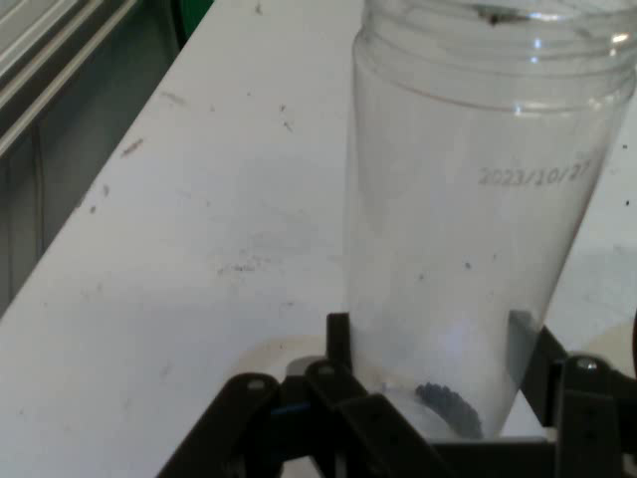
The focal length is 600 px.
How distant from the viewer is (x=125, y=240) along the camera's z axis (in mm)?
327

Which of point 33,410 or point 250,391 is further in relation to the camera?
point 33,410

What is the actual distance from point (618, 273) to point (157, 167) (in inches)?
10.34

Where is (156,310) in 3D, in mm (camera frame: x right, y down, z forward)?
(-79, 35, 295)

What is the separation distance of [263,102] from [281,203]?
100mm

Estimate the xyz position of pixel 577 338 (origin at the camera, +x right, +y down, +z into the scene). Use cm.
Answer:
(12.0, 4.6, 28.1)

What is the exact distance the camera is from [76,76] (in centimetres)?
55.3

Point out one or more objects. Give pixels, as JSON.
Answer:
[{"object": "clear jar", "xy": [468, 228]}]

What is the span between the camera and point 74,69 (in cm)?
54.8

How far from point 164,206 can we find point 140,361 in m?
0.101

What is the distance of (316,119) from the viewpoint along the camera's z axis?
0.397m

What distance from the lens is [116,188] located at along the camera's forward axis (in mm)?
355

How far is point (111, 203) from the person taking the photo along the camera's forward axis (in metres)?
0.346

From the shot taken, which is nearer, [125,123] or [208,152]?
[208,152]

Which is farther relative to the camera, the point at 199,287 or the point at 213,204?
the point at 213,204

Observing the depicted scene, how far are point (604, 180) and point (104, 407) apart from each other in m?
0.295

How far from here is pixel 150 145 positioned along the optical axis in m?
0.380

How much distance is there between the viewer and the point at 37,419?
25.8 cm
